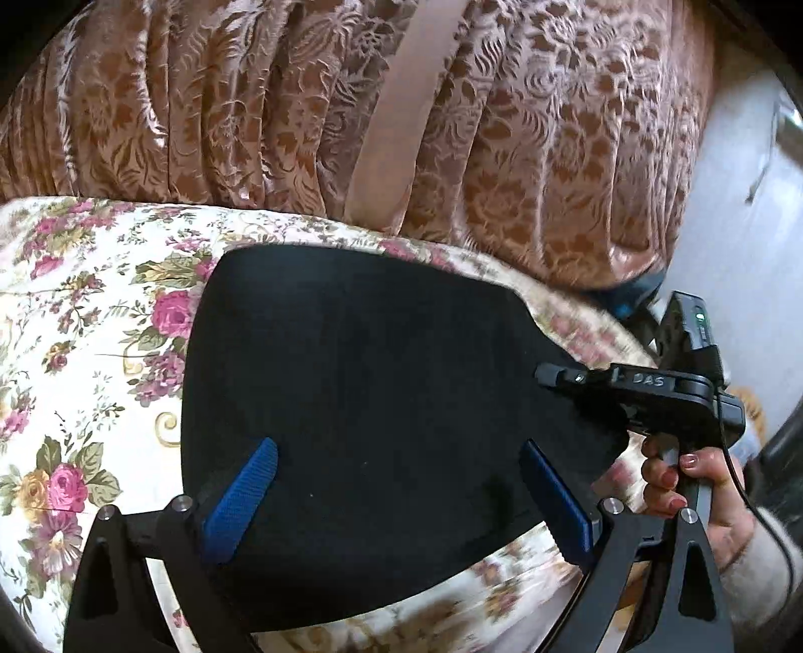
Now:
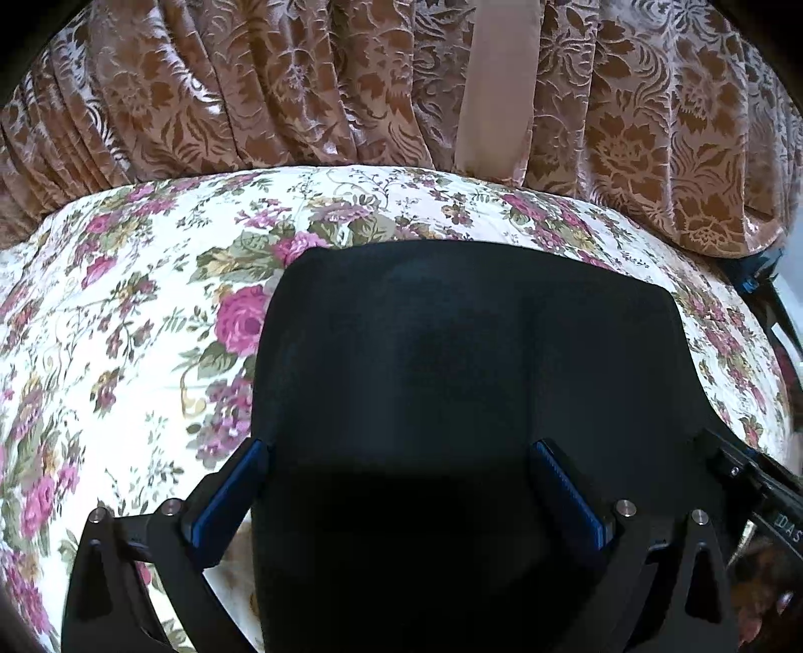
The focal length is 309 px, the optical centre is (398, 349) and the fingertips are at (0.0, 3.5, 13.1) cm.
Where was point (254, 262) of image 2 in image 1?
[181, 275]
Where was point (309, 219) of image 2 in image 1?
[224, 249]
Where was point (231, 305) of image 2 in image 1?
[164, 302]
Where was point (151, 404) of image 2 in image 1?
[98, 366]
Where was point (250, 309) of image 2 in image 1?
[178, 306]
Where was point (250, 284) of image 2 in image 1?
[178, 289]
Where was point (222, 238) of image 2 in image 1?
[156, 255]
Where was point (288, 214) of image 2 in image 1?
[207, 243]
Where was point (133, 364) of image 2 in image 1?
[84, 337]
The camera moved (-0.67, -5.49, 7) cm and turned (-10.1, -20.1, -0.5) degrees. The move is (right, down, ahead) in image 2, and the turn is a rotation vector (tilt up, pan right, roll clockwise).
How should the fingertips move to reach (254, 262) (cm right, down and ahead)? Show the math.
Match in image 1: (181, 275)
Lens distortion: too large to triangulate
Depth ≈ 22.1 cm
Right of the camera ≈ -11.6 cm
Down from the camera ≈ -7.0 cm
Offset = (right, down, depth) − fingertips = (-11.6, -7.0, 22.1) − (0.0, 3.5, 13.1) = (-11.6, -10.5, 9.0) cm
Would closing now pinch that exact spot? no
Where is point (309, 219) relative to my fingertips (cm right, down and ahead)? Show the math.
Match in image 1: (224, 249)
Lens distortion: too large to triangulate
Depth ≈ 27.3 cm
Right of the camera ≈ -8.7 cm
Down from the camera ≈ -12.7 cm
Offset = (right, down, depth) − fingertips = (-8.7, -12.7, 27.3) − (0.0, 3.5, 13.1) = (-8.7, -16.2, 14.2) cm
Would closing now pinch that exact spot? no
